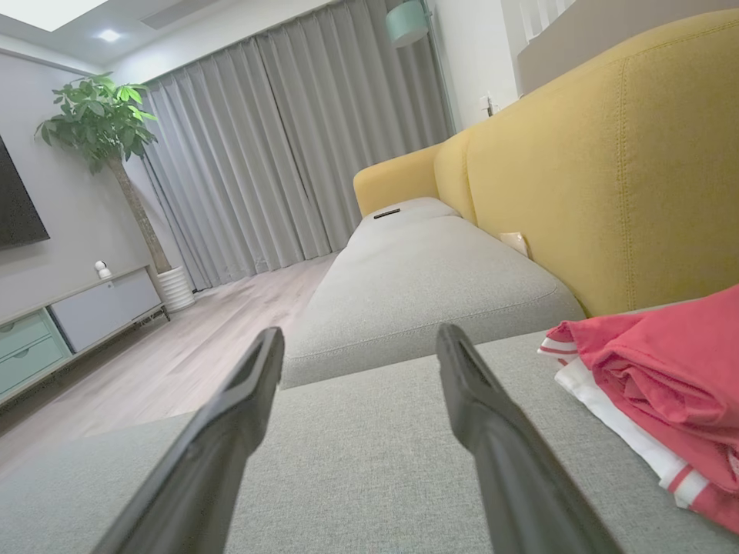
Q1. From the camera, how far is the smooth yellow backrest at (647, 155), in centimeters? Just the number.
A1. 51.1

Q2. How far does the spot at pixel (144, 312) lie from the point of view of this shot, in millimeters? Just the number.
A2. 2763

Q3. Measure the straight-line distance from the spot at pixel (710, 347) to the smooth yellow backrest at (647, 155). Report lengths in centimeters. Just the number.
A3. 38.4

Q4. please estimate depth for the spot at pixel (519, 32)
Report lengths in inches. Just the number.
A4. 64.5

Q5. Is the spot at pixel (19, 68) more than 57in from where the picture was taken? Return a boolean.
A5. true

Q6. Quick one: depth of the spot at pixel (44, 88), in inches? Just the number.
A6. 113.6

